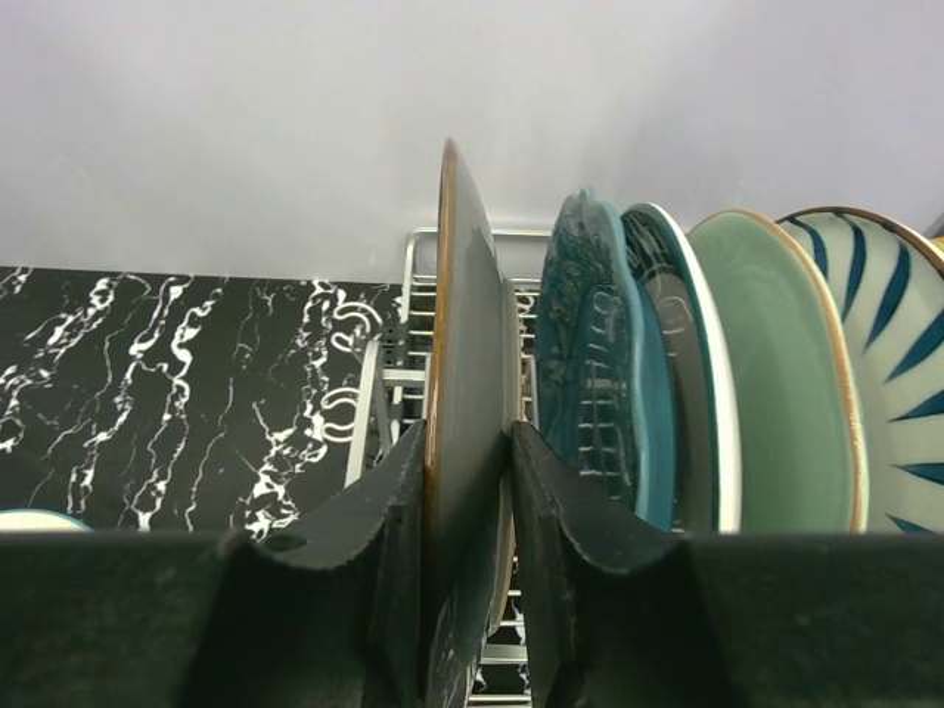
### in this photo, which way does the teal plate at x=634, y=468 have to slide to end up at the blue-striped plate at x=882, y=272: right or left?
right

### Please say whether the teal plate at x=634, y=468 appears left or right of the pale green plate at x=798, y=398 in the photo.
left

### On the screen, to get to the blue-striped plate at x=882, y=272, which vertical direction does the teal plate at x=634, y=468 need to take?
up

### In the image, going from the pale green plate at x=798, y=398 to the blue-striped plate at x=882, y=272, is the direction up or down?
up

